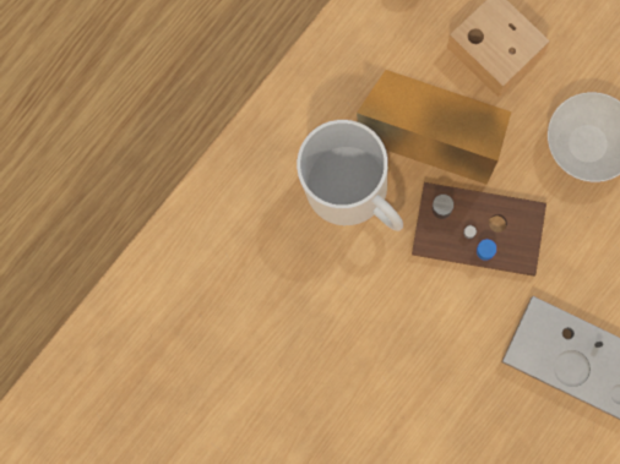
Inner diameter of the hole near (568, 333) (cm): 1.3
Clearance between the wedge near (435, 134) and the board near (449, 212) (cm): 1.1
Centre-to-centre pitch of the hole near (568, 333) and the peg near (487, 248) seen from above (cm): 11.8
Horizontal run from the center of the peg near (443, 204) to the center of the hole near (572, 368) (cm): 20.9
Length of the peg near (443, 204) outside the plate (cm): 2.9
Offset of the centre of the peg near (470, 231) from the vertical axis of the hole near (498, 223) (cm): 3.2
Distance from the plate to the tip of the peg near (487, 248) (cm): 2.1
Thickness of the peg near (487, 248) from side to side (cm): 1.9
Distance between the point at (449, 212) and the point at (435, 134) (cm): 9.7
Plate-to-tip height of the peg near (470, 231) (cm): 1.5
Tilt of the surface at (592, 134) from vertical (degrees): 89
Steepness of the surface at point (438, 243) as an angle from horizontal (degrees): 0
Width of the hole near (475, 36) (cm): 1.8
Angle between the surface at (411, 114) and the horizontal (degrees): 56
